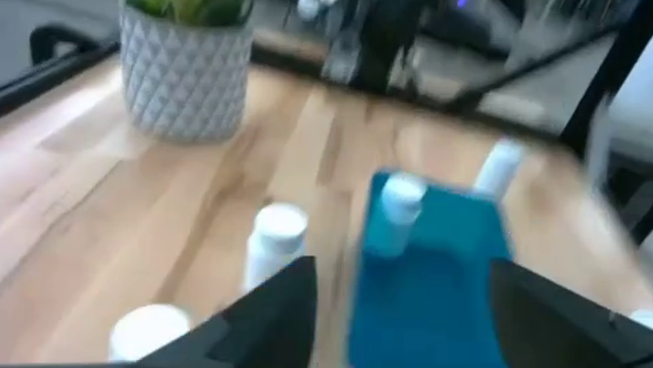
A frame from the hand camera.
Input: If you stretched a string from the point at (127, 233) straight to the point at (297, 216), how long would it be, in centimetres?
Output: 16.0 centimetres
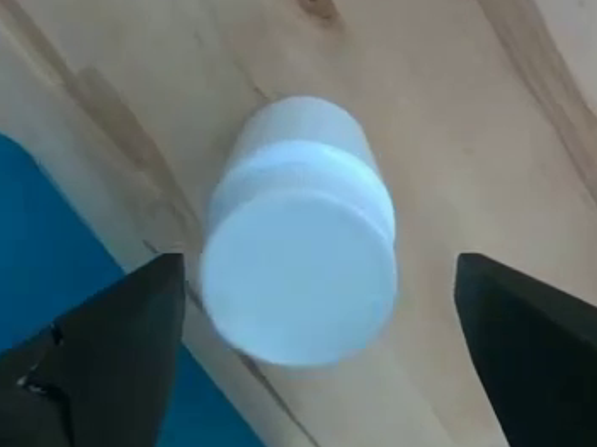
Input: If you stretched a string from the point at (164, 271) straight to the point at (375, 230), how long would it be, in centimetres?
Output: 3.7 centimetres
